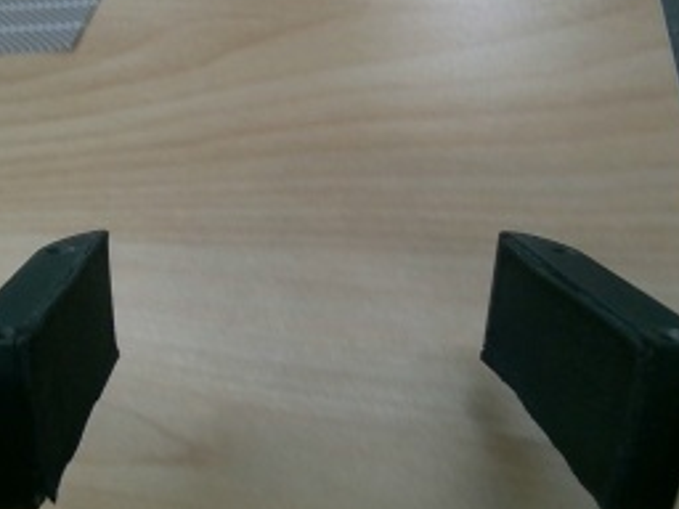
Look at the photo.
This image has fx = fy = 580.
hey which is further back, the spot at <200, 22> or the spot at <308, 478> Answer: spot at <200, 22>
Depth of the spot at <240, 375> from the viewer, in metres? Digits only. Answer: 0.127
Please estimate how far the spot at <245, 139> lies from the spot at <308, 478>. Give it in metres. Digits only. Answer: 0.091
